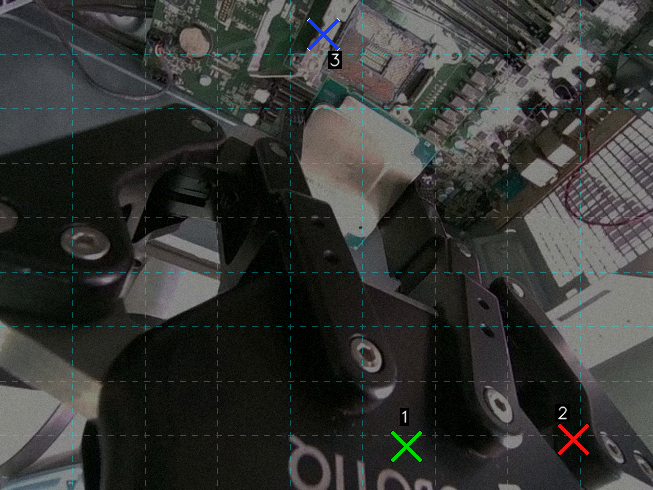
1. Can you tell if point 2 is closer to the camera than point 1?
No
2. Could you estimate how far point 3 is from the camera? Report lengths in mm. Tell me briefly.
Looks like 261 millimetres.
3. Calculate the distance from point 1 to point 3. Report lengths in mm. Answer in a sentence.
It comes to 258 millimetres.
